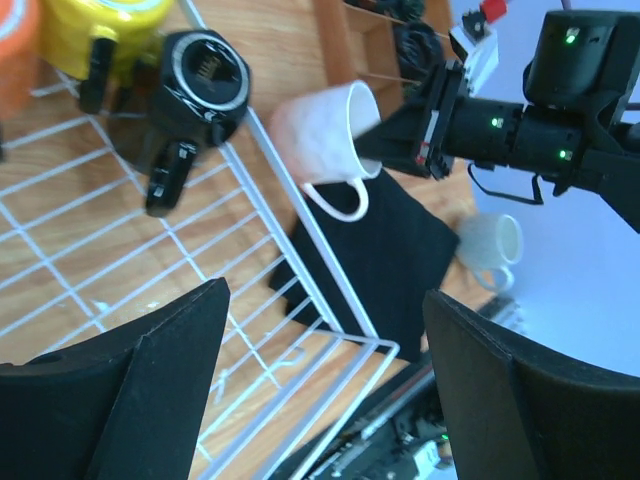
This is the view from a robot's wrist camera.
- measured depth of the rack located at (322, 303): 405 mm
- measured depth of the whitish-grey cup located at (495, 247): 599 mm
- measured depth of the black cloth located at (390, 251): 521 mm
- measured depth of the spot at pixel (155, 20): 249 mm
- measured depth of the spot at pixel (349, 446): 486 mm
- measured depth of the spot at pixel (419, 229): 563 mm
